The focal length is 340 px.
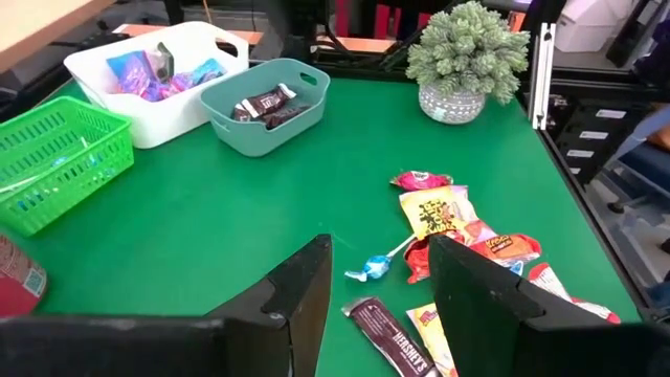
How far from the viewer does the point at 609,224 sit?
46.87 inches

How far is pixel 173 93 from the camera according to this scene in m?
0.434

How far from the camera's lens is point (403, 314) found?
284 mm

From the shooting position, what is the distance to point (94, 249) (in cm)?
31.7

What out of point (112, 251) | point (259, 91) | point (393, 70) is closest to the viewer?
point (112, 251)

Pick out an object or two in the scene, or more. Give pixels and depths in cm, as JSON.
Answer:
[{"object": "blue lollipop", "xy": [373, 268], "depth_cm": 29.6}]

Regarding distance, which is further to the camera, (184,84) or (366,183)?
(184,84)

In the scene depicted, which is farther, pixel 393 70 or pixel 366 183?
pixel 393 70

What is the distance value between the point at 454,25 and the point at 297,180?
26.4cm

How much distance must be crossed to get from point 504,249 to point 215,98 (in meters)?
0.369

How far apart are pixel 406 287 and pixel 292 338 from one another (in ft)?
0.851

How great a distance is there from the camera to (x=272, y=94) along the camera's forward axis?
47.7 cm

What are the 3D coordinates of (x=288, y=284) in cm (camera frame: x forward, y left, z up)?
(7.0, 1.0, -1.9)

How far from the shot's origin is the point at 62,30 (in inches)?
25.29

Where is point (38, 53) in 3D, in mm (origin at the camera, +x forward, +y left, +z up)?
(572, 511, 235)

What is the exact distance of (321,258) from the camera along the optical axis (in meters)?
0.085

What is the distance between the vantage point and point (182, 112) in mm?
419

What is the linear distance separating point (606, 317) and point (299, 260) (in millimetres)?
302
